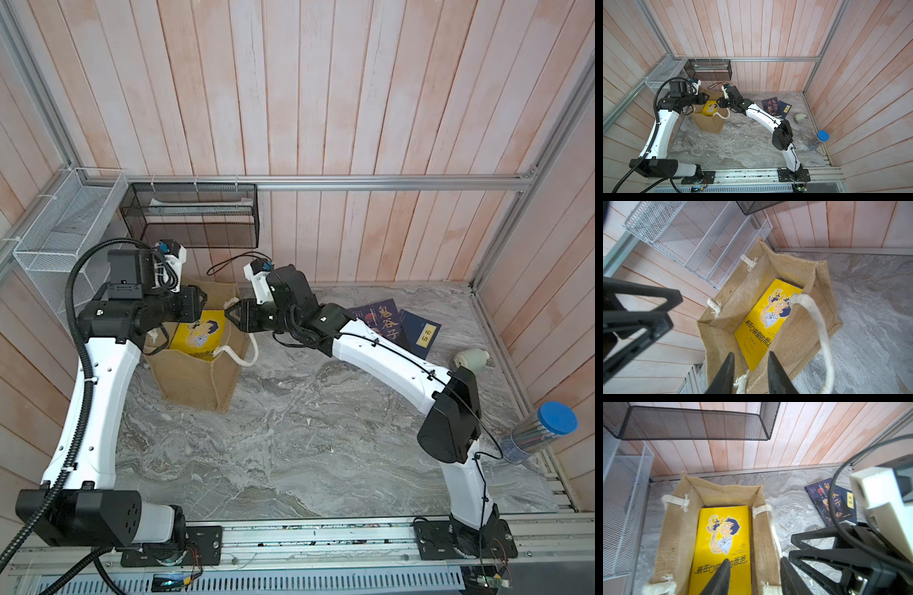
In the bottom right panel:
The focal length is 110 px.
how far is the yellow cartoon book at [722, 535] away from the gripper tips
In metres, please. Round it.

0.23 metres

